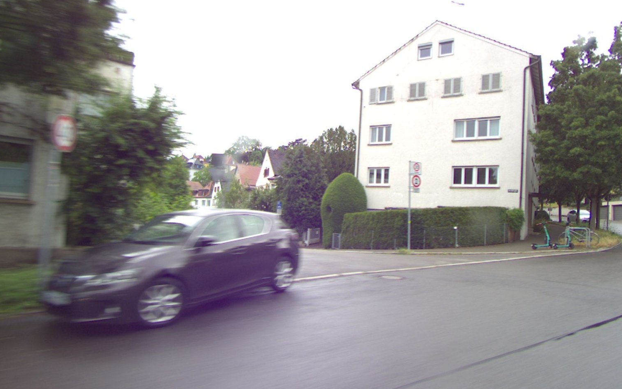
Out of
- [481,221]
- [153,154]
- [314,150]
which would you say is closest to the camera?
[153,154]

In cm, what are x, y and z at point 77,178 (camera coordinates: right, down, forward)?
(-650, -43, 1101)

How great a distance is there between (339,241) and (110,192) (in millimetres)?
18052

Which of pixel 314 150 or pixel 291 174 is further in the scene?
pixel 314 150

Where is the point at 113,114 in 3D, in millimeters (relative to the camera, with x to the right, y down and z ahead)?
(-5384, -2080, 10832)

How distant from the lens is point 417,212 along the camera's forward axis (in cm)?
2172

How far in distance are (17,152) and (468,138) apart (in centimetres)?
2420

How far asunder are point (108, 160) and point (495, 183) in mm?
22708

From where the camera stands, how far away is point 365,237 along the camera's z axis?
23.7 m

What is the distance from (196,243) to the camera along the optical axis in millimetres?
5441

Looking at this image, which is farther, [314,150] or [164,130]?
[314,150]

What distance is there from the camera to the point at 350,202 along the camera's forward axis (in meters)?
28.5

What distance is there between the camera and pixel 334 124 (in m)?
44.6

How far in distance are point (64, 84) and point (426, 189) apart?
24.2 m

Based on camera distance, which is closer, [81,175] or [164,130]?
[164,130]

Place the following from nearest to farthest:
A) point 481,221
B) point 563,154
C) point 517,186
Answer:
point 481,221
point 563,154
point 517,186

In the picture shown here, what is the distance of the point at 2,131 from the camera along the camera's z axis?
9049mm

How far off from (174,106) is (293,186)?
23459 mm

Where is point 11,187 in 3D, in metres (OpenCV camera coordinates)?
(-7.07, -0.17, 9.29)

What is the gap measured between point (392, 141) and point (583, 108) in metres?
11.1

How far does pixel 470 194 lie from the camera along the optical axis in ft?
86.6

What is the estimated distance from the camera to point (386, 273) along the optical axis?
29.8 ft

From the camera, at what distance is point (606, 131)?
813 inches
